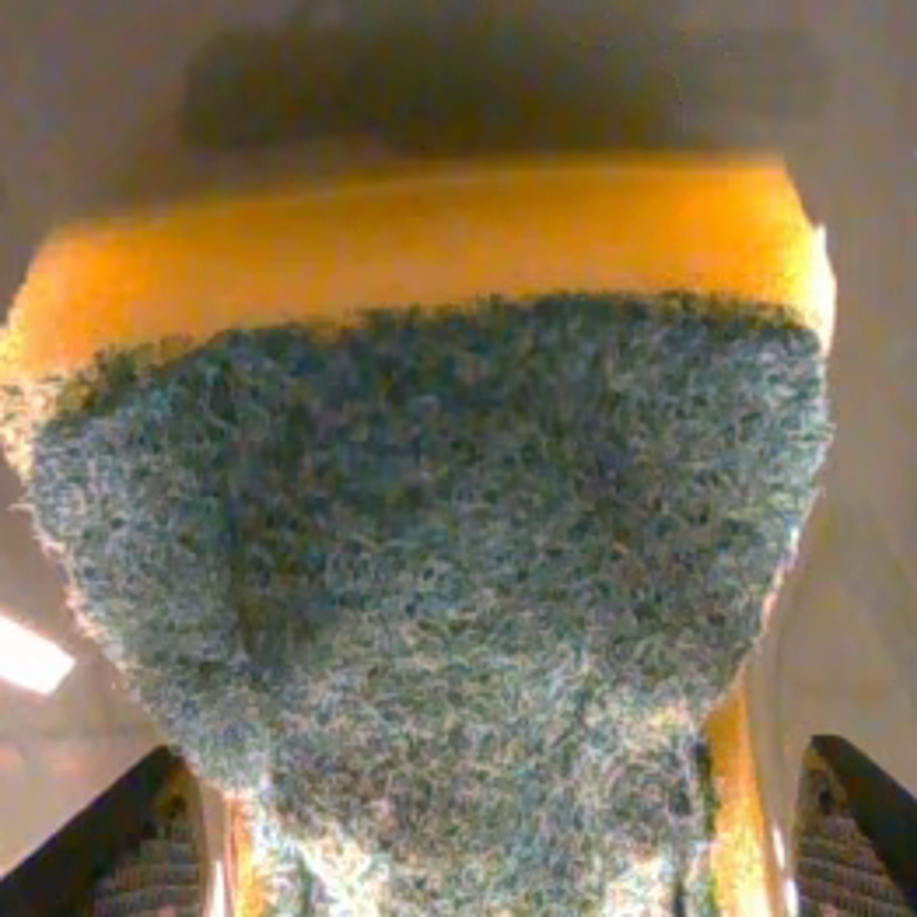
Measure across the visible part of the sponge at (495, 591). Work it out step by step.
Real span ≈ 4.7 cm
Edge pixels: (71, 591), (768, 591)
Span in the image = 768 - 71 = 697 px
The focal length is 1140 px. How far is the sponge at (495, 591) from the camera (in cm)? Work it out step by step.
Depth = focal length * real span / span in the image = 1140 * 4.7 / 697 = 7.7 cm
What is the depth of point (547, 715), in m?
0.082
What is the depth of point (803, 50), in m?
0.082
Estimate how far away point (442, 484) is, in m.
0.073
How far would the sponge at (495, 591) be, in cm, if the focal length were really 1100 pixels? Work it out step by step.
Depth = focal length * real span / span in the image = 1100 * 4.7 / 697 = 7.4 cm
